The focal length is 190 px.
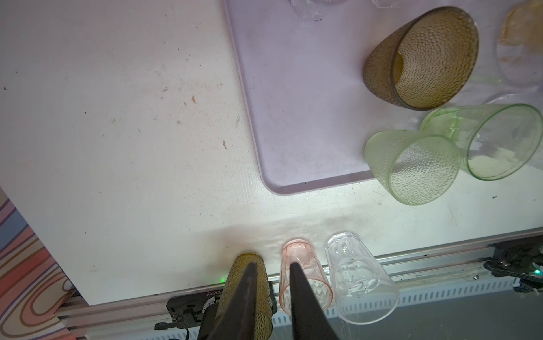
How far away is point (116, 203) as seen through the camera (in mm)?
286

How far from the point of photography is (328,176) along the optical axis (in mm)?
279

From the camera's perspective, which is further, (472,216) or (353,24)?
(472,216)

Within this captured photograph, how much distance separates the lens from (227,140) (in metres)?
0.26

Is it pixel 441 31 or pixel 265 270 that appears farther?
pixel 265 270

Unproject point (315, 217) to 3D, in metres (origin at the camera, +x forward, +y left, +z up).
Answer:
(0.306, -0.069, -0.074)

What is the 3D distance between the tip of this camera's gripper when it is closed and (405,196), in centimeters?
18.2

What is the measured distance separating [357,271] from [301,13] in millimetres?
299

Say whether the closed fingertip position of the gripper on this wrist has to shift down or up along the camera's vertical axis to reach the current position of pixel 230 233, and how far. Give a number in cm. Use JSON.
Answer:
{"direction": "down", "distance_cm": 4.9}

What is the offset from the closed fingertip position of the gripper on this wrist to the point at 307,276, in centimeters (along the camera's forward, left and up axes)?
(15.1, -4.6, -8.0)

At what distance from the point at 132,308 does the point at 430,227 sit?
0.56 meters

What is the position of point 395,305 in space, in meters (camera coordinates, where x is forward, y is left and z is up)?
(0.252, -0.163, -0.170)

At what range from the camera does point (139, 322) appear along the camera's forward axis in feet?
1.22

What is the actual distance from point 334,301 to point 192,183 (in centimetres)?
24.7

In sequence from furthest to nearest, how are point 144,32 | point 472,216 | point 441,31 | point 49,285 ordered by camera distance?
1. point 49,285
2. point 472,216
3. point 144,32
4. point 441,31

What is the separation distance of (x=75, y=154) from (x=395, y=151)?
15.70 inches

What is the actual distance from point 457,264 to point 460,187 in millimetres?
157

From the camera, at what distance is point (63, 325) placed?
36.9 centimetres

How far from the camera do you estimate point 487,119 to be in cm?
17.8

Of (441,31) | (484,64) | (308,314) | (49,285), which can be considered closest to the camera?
(308,314)

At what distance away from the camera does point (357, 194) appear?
0.29 metres

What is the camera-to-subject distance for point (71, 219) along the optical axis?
0.29 metres

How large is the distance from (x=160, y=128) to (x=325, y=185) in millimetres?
240

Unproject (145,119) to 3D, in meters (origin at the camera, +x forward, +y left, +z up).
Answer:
(0.246, 0.164, 0.058)

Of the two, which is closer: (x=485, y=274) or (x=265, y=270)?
(x=265, y=270)

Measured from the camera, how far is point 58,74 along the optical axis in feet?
0.74

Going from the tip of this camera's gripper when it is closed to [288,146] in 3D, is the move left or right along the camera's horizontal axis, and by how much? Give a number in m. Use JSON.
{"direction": "right", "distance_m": 0.022}
